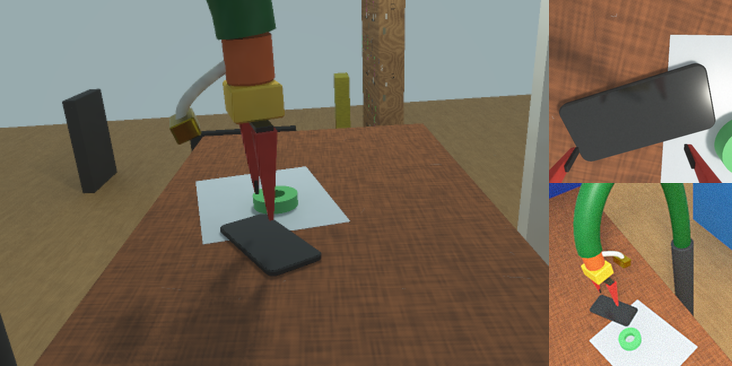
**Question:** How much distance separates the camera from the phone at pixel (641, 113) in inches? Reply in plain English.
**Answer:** Its depth is about 6.6 inches.

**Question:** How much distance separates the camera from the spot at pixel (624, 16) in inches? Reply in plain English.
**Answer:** Its depth is about 5.7 inches.

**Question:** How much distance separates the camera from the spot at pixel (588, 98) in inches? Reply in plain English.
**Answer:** Its depth is about 6.4 inches.

